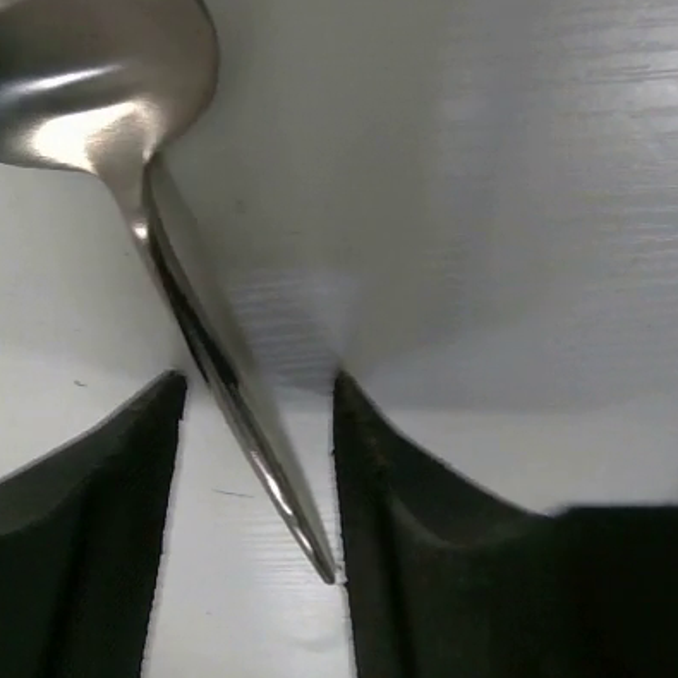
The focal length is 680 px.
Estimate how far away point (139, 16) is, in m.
0.09
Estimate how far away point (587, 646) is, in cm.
3.2
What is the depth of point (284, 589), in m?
0.23
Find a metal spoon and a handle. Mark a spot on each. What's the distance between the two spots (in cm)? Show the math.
Metal spoon: pixel (11, 21), depth ≈ 9.1 cm
Handle: pixel (217, 342), depth ≈ 14.1 cm
Gap in the image plane ≈ 5.2 cm
Depth gap = 14.1 - 9.1 = 5.0 cm
Straight-line distance = √(gap in the image plane² + depth gap²) = √(5.2² + 5.0²) = 7.2 cm
